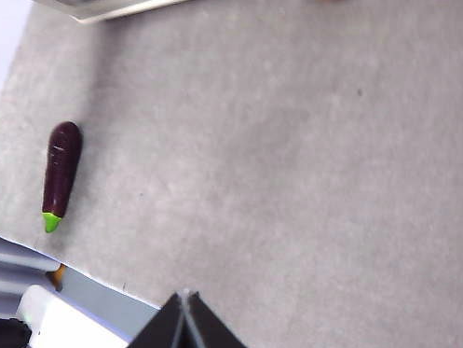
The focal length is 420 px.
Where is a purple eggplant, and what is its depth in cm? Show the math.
Location: (60, 174)
Opposite edges: (50, 232), (69, 122)
Size in the image = √((69 - 50)² + (232 - 122)²) = 112 px
Real size ≈ 17.1 cm
Distance from the camera = focal length · real size / size in the image = 420 · 17.1 / 112 = 64.1 cm
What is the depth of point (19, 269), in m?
1.743
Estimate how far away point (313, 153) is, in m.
0.403
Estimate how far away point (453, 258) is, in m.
0.310
